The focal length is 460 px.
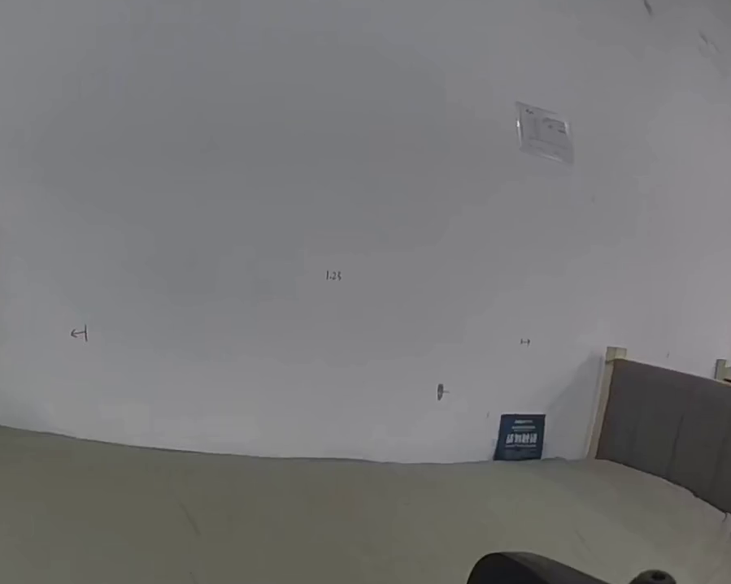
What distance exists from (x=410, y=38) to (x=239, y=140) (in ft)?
2.006

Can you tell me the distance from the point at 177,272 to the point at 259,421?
43.8cm

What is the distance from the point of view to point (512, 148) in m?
1.355

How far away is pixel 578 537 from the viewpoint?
790 millimetres

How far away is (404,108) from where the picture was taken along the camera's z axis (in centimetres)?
125.5

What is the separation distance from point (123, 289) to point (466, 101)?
1104 millimetres

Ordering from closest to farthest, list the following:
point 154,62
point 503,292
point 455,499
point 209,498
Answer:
point 209,498, point 455,499, point 154,62, point 503,292

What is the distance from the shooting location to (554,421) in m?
1.396

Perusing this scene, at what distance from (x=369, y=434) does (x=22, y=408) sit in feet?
3.117

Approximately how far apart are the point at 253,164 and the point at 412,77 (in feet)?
1.766

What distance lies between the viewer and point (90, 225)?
100.8cm

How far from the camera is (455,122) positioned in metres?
1.300

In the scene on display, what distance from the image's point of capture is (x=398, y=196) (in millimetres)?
1243

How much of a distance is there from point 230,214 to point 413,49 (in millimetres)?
738

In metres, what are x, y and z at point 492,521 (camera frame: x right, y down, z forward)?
(0.281, 0.440, 0.848)

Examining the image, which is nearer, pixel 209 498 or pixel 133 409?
pixel 209 498

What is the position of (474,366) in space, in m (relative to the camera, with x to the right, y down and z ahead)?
(0.317, 0.203, 1.306)

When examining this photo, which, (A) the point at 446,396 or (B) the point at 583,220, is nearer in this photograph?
(A) the point at 446,396

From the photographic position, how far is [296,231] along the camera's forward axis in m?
1.161

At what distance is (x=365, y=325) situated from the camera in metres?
1.211

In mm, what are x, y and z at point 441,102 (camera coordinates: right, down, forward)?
(247, -540, 1290)

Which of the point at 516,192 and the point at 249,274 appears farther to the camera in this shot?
the point at 516,192

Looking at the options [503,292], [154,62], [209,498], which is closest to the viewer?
[209,498]
